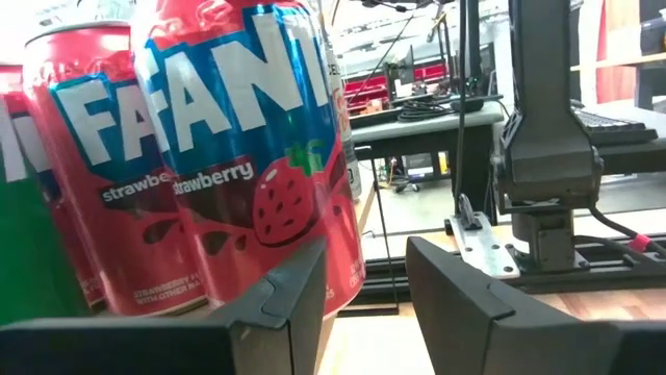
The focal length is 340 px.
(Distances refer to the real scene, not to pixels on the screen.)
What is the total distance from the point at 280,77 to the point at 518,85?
0.267 metres

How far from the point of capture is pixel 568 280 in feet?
1.102

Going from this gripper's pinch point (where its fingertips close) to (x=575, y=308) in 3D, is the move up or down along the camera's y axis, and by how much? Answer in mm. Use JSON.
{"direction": "down", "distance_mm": 90}

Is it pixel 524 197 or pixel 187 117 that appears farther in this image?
pixel 524 197

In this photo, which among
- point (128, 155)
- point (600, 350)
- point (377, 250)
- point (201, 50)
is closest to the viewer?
point (600, 350)

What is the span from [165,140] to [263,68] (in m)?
0.041

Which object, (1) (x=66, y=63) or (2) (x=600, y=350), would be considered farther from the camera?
(1) (x=66, y=63)

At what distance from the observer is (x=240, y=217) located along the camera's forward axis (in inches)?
4.44

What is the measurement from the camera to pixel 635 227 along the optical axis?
15.86 inches

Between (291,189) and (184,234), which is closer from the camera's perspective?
(291,189)

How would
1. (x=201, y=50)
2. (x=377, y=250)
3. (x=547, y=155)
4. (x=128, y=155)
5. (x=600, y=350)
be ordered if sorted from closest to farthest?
(x=600, y=350)
(x=201, y=50)
(x=128, y=155)
(x=547, y=155)
(x=377, y=250)

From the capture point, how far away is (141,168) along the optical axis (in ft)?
0.410

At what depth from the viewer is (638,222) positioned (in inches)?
16.26

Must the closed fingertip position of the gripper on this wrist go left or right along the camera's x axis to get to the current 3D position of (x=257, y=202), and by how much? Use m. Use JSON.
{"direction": "left", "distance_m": 0.036}

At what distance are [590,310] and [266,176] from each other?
33.5cm

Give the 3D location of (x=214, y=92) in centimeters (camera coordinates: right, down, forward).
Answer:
(-3.8, -3.1, 10.5)

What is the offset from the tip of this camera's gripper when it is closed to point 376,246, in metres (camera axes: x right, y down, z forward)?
(0.046, 0.059, 0.363)

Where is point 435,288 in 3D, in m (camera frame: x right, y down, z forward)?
(0.024, 0.023, 0.081)

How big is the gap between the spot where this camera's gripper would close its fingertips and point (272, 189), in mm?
37

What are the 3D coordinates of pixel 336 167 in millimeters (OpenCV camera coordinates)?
(0, -8, 120)

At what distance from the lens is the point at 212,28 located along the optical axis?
0.101m

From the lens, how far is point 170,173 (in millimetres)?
118

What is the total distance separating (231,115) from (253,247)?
0.146 ft

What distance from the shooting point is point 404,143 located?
785 millimetres

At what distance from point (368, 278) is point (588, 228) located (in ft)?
0.889

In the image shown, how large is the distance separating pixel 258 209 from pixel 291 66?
0.158 feet

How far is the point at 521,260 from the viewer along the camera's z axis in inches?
14.23
